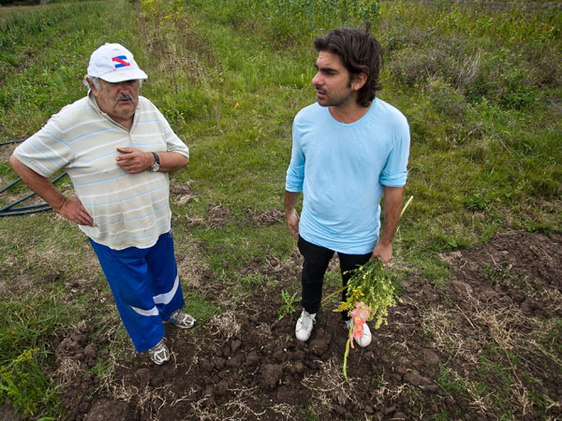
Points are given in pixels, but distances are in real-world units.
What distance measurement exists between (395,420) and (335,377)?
1.45 feet

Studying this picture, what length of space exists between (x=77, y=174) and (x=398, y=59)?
245 inches

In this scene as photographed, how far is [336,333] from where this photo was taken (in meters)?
2.67

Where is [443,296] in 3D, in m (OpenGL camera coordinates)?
(1.42, -0.75, -3.00)

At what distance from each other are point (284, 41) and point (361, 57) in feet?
24.3

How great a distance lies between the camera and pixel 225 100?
5.99 meters

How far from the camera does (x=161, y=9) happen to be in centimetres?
929

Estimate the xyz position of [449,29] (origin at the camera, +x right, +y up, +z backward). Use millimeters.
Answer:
(3742, 4034, -7617)

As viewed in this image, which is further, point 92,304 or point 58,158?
point 92,304

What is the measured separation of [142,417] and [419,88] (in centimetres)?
612

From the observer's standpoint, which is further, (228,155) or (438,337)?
(228,155)

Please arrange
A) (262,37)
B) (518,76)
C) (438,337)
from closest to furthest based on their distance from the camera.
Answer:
(438,337)
(518,76)
(262,37)

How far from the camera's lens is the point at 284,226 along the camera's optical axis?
381cm

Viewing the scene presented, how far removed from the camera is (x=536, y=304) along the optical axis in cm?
288

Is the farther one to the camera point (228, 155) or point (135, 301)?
point (228, 155)

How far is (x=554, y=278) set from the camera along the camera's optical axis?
122 inches

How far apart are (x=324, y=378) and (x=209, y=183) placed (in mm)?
2851

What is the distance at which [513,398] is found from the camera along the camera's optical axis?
2.26 metres

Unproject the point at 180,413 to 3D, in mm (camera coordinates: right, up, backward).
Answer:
(-657, -1323, -2232)

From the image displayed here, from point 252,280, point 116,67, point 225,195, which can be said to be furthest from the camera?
point 225,195

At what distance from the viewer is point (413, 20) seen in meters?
8.09

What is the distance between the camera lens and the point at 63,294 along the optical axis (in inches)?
122

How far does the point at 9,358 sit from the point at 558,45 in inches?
384
